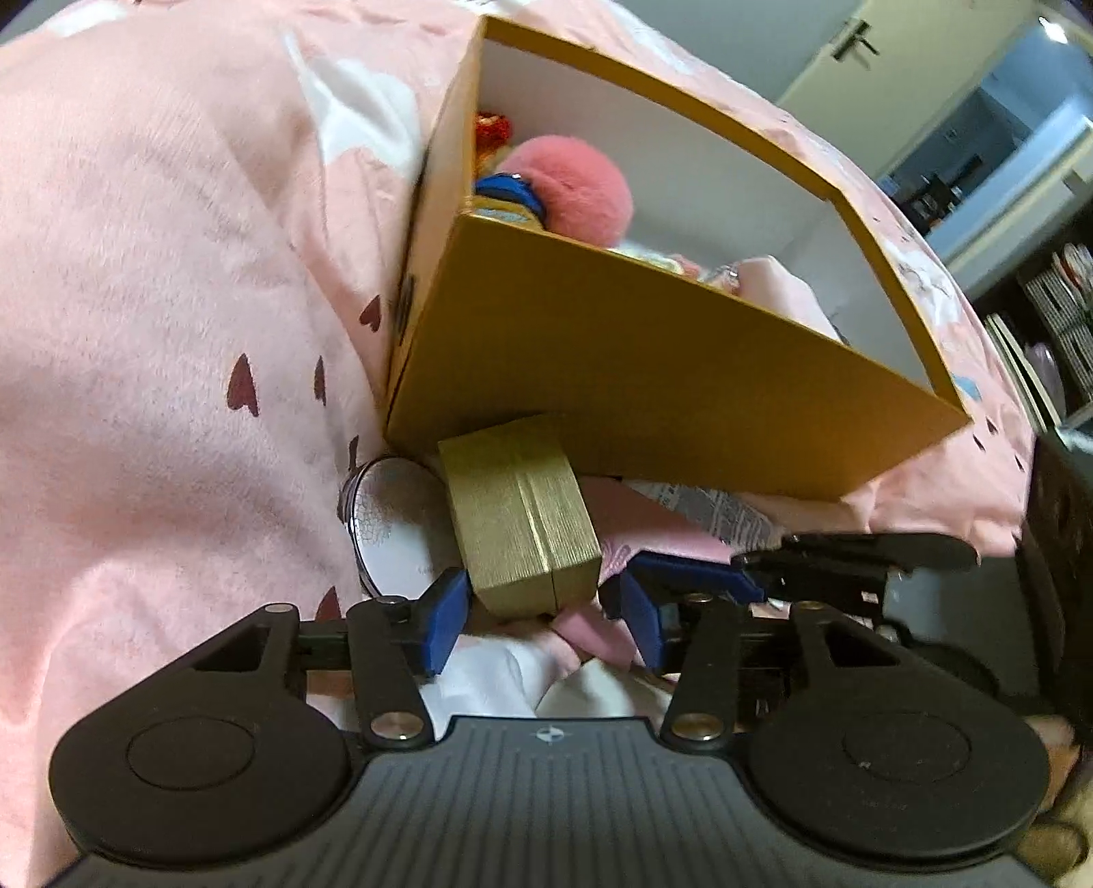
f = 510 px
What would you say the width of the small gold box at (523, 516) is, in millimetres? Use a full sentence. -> A grasp on the small gold box at (523, 516) requires a jaw opening of about 42 millimetres.
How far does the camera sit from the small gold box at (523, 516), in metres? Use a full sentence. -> Seen from the camera, the small gold box at (523, 516) lies at a depth of 0.159 metres.
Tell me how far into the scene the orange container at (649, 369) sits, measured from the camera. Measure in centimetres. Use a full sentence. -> The depth of the orange container at (649, 369) is 17.0 centimetres.
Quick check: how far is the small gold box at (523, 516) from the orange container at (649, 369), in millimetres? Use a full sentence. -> distance from the small gold box at (523, 516) to the orange container at (649, 369) is roughly 65 millimetres
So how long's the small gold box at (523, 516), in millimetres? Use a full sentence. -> The overall length of the small gold box at (523, 516) works out to 68 millimetres.
